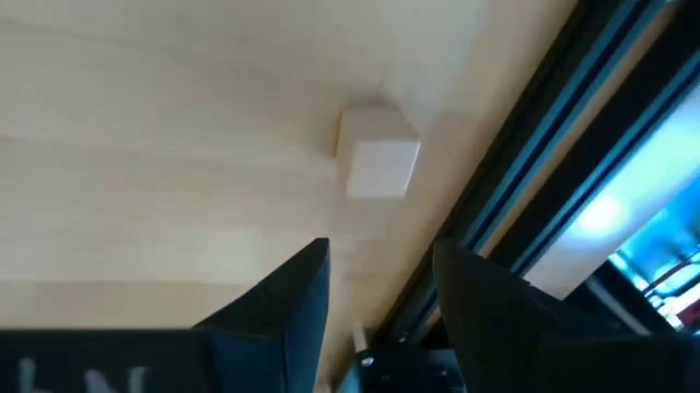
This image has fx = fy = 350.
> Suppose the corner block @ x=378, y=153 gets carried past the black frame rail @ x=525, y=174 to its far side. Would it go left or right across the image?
right
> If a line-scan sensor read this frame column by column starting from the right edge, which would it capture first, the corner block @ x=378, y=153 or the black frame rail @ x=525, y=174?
the black frame rail
